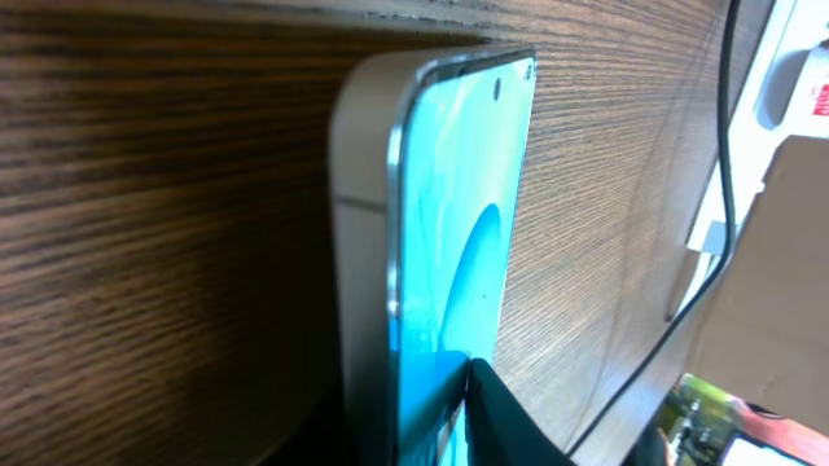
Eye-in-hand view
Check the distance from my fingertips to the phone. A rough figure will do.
4 cm.
